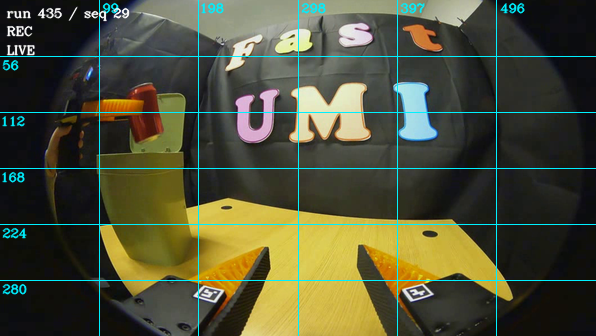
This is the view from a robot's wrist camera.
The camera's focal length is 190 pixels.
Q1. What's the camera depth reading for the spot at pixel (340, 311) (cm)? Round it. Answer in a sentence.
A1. In camera coordinates, the spot at pixel (340, 311) has a depth of 19 centimeters.

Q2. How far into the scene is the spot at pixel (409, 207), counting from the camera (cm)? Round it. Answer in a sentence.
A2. In camera coordinates, the spot at pixel (409, 207) has a depth of 60 centimeters.

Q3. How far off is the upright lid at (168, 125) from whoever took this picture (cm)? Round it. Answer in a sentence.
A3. Looking through the camera, the upright lid at (168, 125) is about 40 centimeters away.

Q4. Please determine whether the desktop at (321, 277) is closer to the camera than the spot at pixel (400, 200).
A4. Yes

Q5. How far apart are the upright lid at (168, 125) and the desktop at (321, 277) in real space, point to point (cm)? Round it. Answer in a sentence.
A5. The vector from the upright lid at (168, 125) to the desktop at (321, 277) has a length of 55 centimeters.

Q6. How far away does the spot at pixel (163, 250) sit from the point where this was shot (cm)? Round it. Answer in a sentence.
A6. The distance from the camera to the spot at pixel (163, 250) is 27 centimeters.

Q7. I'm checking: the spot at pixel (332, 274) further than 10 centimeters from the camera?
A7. Yes

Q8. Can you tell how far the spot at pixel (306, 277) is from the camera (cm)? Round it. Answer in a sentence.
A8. Seen from the camera, the spot at pixel (306, 277) lies at a depth of 30 centimeters.

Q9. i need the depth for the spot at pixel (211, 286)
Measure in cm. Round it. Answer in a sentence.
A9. The z-distance from the camera to the spot at pixel (211, 286) is 7 centimeters.

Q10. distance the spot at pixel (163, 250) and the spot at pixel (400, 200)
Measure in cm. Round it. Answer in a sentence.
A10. From the spot at pixel (163, 250) to the spot at pixel (400, 200) it is 76 centimeters.

